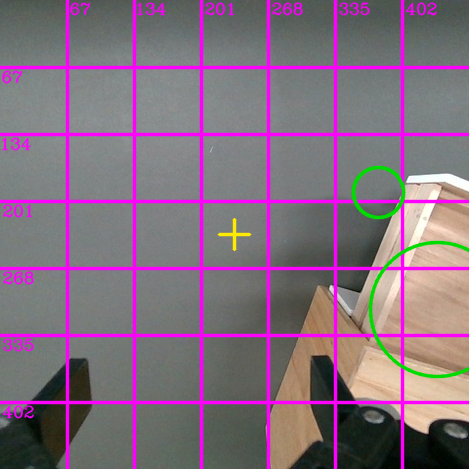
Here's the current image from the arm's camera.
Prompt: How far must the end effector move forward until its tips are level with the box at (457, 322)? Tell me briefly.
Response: Along the tool axis, the box at (457, 322) sits beyond the tool tip by 28.9 centimetres.

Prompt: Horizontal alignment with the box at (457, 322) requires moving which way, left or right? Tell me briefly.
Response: To line up with the box at (457, 322), the gripper must shift right.

